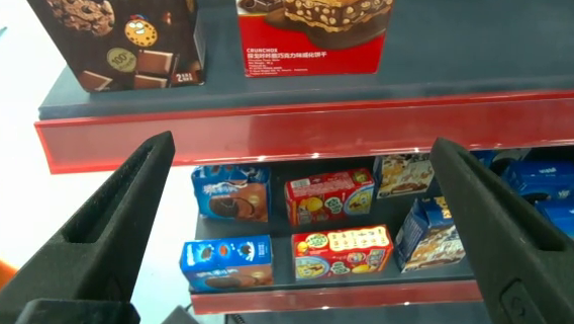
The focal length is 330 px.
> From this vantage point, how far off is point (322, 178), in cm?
54.7
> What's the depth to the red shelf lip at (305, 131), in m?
0.228
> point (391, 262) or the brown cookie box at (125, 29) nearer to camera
brown cookie box at (125, 29)
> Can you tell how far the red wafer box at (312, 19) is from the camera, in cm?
20.0
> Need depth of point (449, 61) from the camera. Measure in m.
0.250
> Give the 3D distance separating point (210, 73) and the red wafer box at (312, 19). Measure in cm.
8.0
